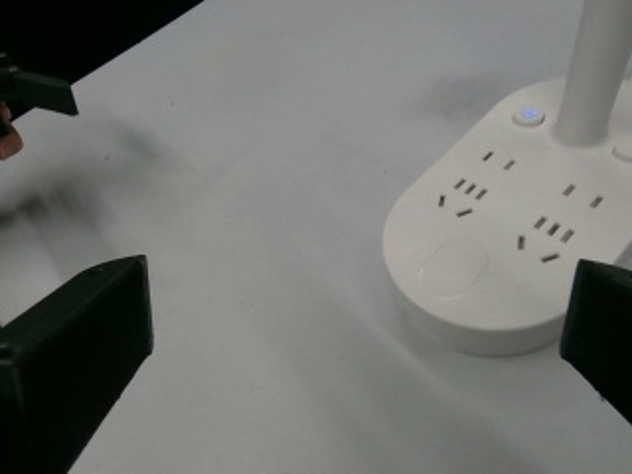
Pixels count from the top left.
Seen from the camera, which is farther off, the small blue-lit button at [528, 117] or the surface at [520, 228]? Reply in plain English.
The small blue-lit button at [528, 117] is farther.
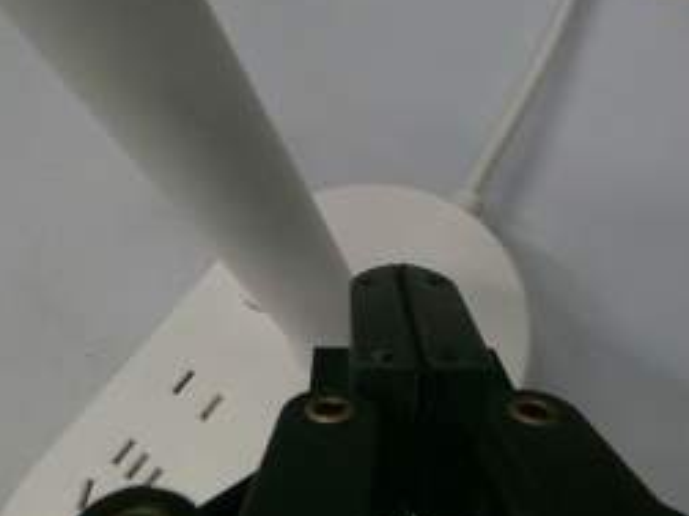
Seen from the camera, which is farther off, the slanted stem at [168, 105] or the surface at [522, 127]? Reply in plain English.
The surface at [522, 127] is farther.
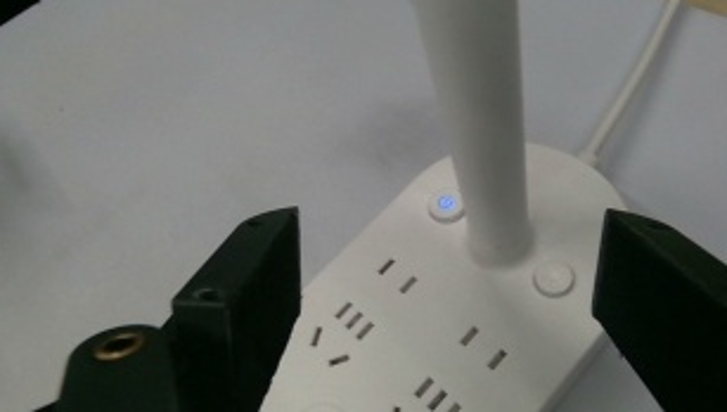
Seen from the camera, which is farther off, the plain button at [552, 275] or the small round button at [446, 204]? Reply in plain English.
The small round button is farther.
